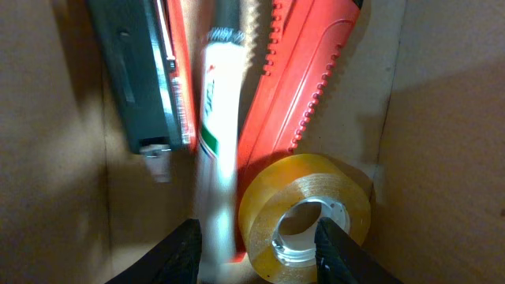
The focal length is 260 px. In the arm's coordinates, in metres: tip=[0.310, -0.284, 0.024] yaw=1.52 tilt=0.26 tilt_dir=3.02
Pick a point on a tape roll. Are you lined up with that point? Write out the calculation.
Tape roll: at (302, 188)
Spot straight below the gripper: (251, 225)
Error right in the image ≈ 0.019 m
Error up in the image ≈ 0.014 m
Image right, in the arm's axes = (cos(yaw), sin(yaw)) = (cos(1.52), sin(1.52)) = (0.051, 0.999)
Image up, in the arm's axes = (-sin(yaw), cos(yaw)) = (-0.999, 0.051)
Move = error right × image right + error up × image up = 0.019 × (0.051, 0.999) + 0.014 × (-0.999, 0.051) = (-0.013, 0.020) m
Target = tip + move = (0.310, -0.284) + (-0.013, 0.020) = (0.297, -0.264) m
Distance to move = √((-0.013)² + 0.020²) = 0.024 m
Lined up (within 0.02 m)? 0.024 ≥ 0.02, so no
